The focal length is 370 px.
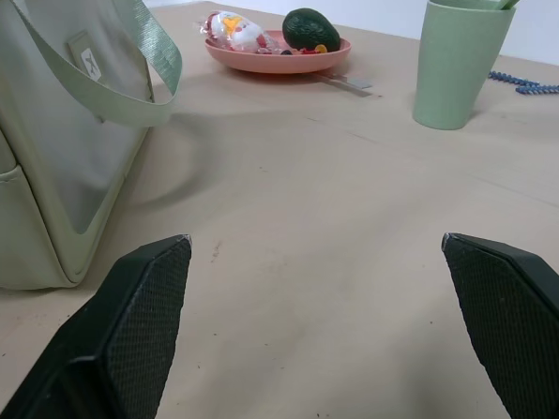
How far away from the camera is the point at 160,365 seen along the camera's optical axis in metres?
0.076

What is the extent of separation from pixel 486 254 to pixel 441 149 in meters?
0.240

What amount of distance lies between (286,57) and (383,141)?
18.0 cm

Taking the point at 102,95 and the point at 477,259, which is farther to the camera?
the point at 102,95

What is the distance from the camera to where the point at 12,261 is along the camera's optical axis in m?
0.165

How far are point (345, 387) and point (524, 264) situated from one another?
0.094 meters

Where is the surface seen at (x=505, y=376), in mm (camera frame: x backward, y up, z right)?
(-74, -34, 46)

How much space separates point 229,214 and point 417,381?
14.1cm

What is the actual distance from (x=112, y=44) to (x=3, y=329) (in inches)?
7.51

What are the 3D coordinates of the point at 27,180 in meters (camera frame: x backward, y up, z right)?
(-0.143, 0.011, -0.098)

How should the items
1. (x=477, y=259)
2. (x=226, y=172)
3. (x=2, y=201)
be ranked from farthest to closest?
(x=226, y=172)
(x=2, y=201)
(x=477, y=259)

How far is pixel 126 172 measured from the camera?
9.92 inches

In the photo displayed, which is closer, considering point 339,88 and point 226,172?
point 226,172

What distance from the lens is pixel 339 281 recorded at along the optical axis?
0.188 meters

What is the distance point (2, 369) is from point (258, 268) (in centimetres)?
11.7

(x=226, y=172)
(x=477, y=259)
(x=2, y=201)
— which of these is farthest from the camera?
(x=226, y=172)

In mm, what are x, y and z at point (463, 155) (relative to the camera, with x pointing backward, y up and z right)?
(-291, 43, 147)

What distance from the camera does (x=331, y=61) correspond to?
1.478 feet

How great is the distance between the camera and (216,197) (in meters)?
0.248

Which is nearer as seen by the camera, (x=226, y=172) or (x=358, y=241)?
(x=358, y=241)

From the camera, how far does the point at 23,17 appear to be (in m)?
0.131

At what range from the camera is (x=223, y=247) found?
8.23 inches

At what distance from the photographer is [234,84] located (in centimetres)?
41.5
